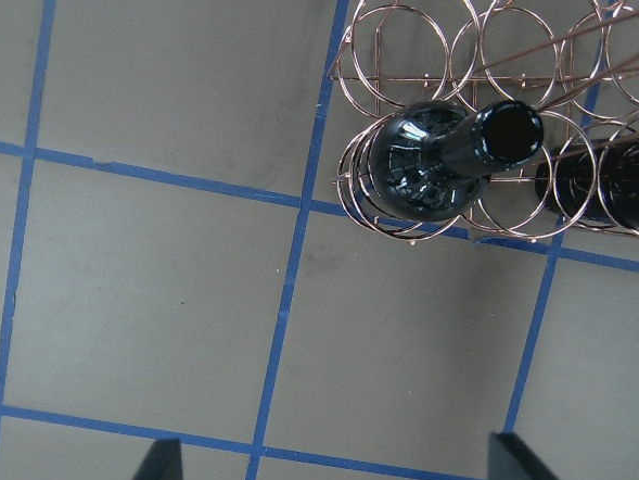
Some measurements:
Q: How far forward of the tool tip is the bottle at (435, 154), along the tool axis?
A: 4.3 inches
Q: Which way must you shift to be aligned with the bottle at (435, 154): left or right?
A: Right
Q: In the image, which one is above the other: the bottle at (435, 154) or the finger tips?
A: The bottle at (435, 154)
